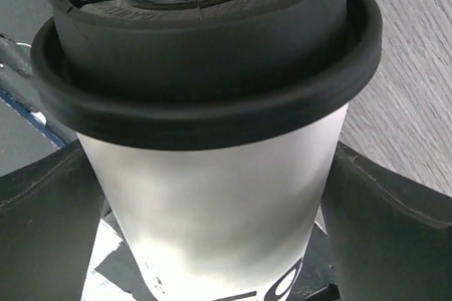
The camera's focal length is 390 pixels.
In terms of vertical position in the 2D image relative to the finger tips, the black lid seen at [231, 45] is further up.
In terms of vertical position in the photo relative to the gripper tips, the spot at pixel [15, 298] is further down.
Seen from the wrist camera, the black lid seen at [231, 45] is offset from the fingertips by 5 mm to the right.
